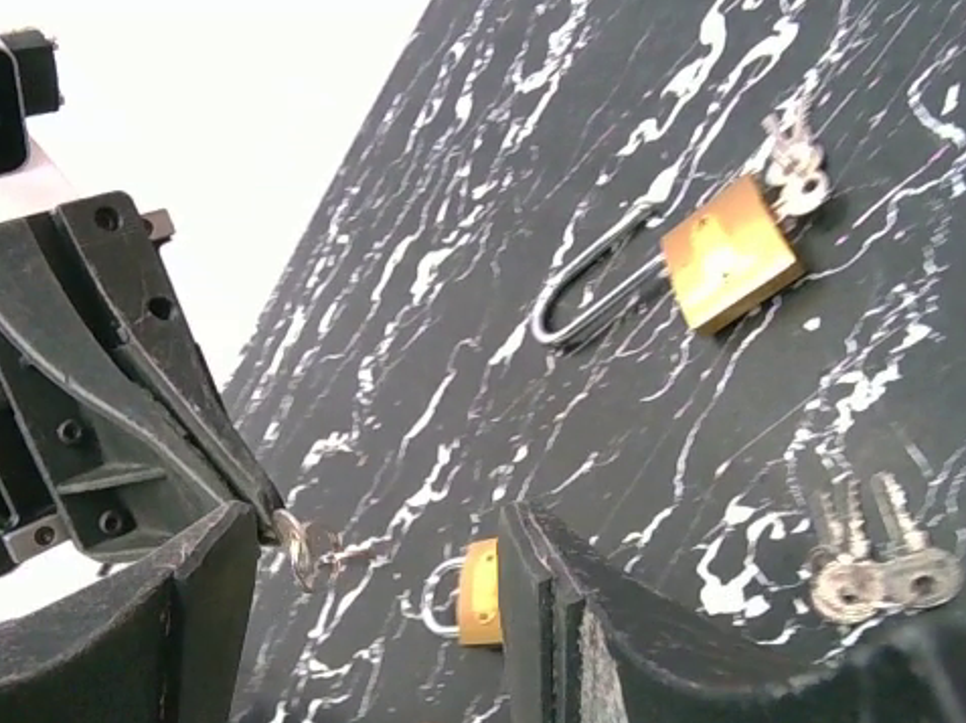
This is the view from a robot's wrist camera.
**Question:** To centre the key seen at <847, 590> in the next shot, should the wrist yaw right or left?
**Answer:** right

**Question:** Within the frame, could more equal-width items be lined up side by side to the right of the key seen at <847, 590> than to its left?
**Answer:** no

